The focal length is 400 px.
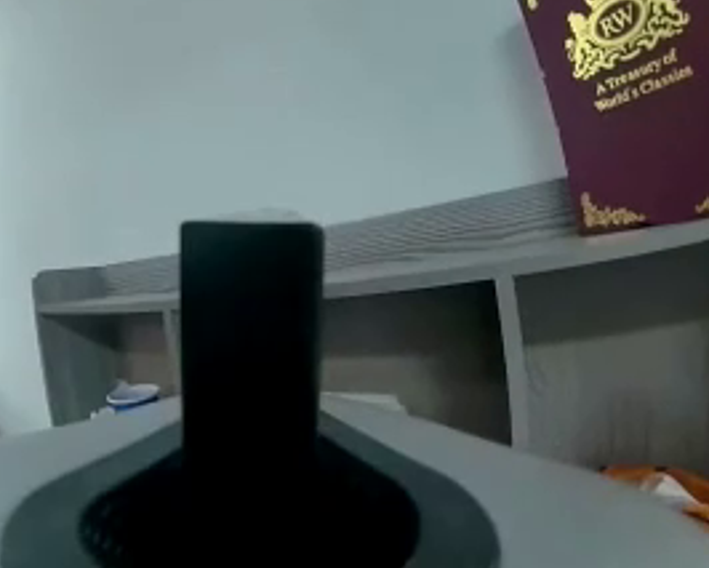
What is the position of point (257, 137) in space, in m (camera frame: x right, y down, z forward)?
(-0.119, -0.182, 0.466)

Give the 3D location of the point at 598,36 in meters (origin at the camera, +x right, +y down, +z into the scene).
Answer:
(0.190, -0.172, 0.249)

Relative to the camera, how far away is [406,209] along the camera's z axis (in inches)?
16.21

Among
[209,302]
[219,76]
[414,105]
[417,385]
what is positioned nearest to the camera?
[209,302]

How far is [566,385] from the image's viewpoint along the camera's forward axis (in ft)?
1.252

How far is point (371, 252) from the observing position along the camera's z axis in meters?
0.420

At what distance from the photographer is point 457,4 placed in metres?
0.359

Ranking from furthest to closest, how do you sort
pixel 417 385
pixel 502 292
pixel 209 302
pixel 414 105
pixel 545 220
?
pixel 417 385 > pixel 414 105 > pixel 545 220 > pixel 502 292 > pixel 209 302

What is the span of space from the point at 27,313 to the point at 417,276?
91.7 centimetres

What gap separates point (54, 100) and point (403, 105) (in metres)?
0.751

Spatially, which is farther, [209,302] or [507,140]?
[507,140]

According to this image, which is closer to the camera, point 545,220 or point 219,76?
point 545,220

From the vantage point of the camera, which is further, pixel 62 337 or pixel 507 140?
pixel 62 337

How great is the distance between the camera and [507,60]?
1.164ft

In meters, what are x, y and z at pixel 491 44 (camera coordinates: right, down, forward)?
(0.147, -0.232, 0.357)

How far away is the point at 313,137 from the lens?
0.439 m

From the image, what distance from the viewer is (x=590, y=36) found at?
0.835 feet

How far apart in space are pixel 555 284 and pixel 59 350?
667 mm

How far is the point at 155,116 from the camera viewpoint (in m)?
0.527

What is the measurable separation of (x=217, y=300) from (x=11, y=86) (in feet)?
3.874

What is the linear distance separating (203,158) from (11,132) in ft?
2.321

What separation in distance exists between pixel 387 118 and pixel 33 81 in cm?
87.7

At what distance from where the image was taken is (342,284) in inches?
12.08
